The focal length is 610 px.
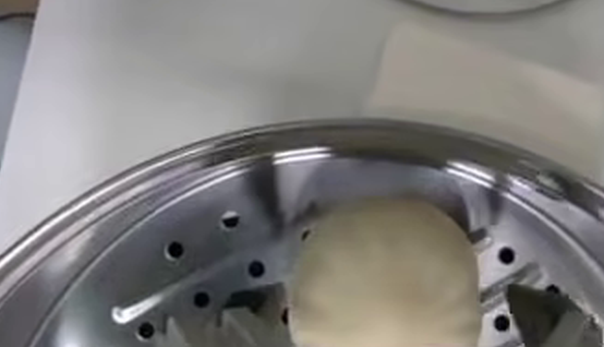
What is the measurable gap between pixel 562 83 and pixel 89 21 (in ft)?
1.032

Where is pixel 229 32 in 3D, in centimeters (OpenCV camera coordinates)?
(-4.6, -9.3, 40.0)

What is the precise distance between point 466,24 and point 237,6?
15.2 centimetres

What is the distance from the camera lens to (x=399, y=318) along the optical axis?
24.5cm

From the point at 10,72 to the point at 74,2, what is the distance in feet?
1.998

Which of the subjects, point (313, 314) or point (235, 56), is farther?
point (235, 56)

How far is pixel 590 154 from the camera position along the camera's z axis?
385 millimetres

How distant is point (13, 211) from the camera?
408 millimetres

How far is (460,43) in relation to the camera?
39.0 centimetres

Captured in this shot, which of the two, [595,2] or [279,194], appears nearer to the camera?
[279,194]

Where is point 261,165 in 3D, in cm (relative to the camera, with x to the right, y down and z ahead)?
(-1.6, -0.4, 25.9)

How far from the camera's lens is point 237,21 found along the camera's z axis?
400mm

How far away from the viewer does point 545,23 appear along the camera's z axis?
0.387 metres

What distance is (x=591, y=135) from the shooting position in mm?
385

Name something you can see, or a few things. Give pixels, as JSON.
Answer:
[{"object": "perforated tray", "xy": [124, 336]}]

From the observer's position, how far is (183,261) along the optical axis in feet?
0.888

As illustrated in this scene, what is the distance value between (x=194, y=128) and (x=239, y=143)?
15.1 cm

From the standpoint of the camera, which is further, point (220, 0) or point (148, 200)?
point (220, 0)
